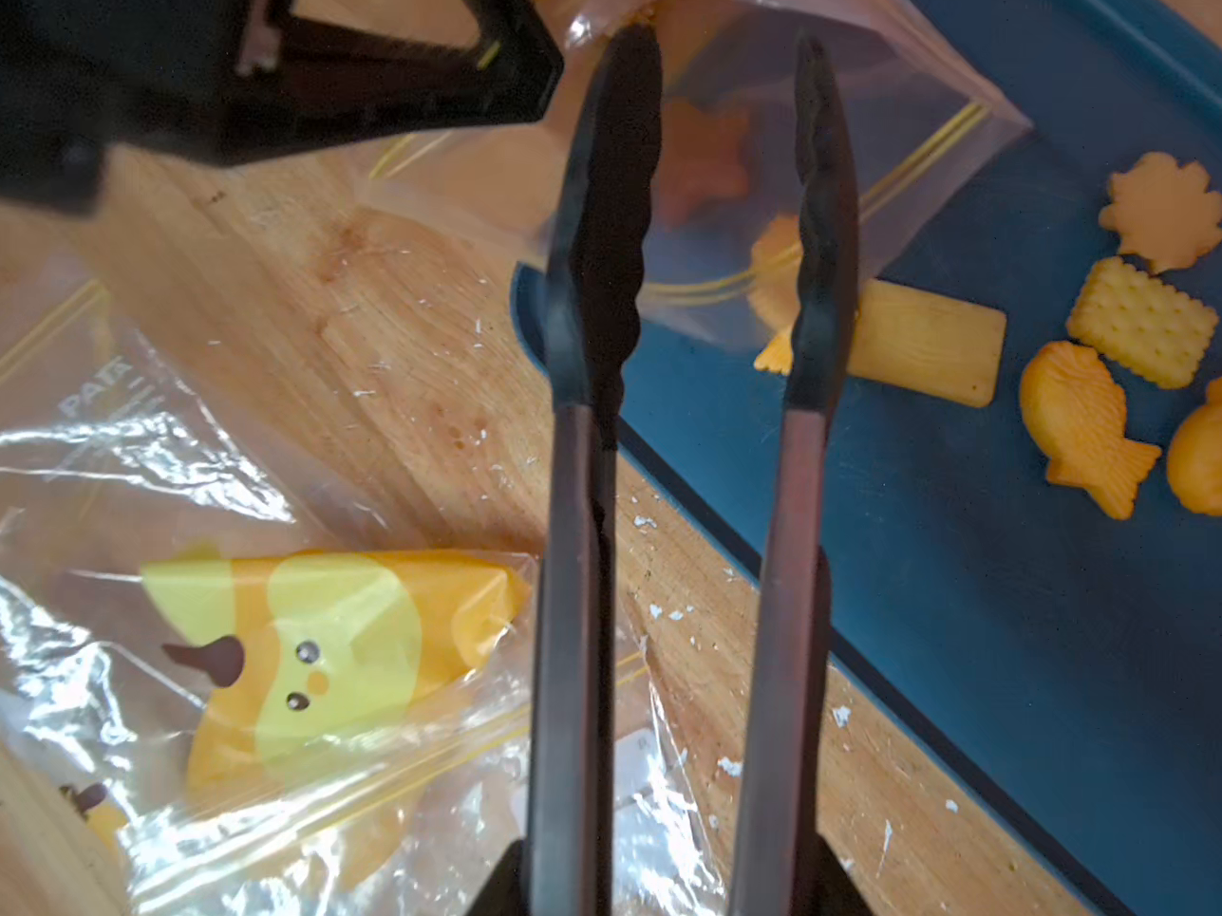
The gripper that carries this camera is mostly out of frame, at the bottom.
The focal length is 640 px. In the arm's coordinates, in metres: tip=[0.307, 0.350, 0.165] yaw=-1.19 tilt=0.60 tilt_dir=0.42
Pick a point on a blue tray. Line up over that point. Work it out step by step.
Blue tray: pixel (1059, 739)
Spot straight below the gripper: (680, 706)
Offset right in the image: about 0.141 m
Offset up in the image: about -0.009 m
Image right, in the arm's axes = (cos(yaw), sin(yaw)) = (cos(-1.19), sin(-1.19)) = (0.372, -0.928)
Image up, in the arm's axes = (-sin(yaw), cos(yaw)) = (0.928, 0.372)
Move = offset right * image right + offset up * image up = 0.141 * (0.372, -0.928) + (-0.009) * (0.928, 0.372) = (0.044, -0.134) m
Goal = tip + move = (0.307, 0.350) + (0.044, -0.134) = (0.351, 0.216) m
Length of the move = sqrt(0.044^2 + (-0.134)^2) = 0.141 m
Lined up already (within 0.02 m)? 0.141 >= 0.02, so no
